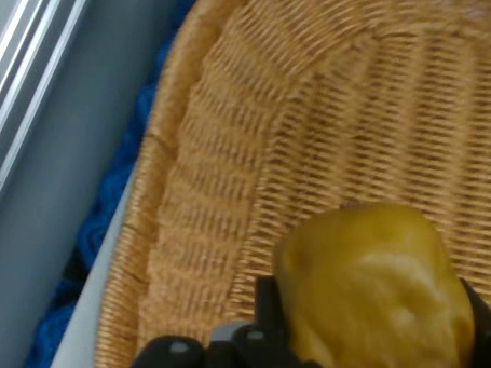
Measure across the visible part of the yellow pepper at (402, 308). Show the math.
Actual size ≈ 4.3 cm
Endpoints: (290, 333), (467, 294)
Size in the image = √((467 − 290)² + (333 − 294)²) = 181 px
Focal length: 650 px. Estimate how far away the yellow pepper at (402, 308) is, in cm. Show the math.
Depth = focal length × actual size / size in the image = 650 × 4.3 / 181 = 15.4 cm
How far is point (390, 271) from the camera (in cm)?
15.1
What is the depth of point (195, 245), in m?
0.356
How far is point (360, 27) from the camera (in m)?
0.377
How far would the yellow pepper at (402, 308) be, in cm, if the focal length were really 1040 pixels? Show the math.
Depth = focal length × actual size / size in the image = 1040 × 4.3 / 181 = 24.7 cm
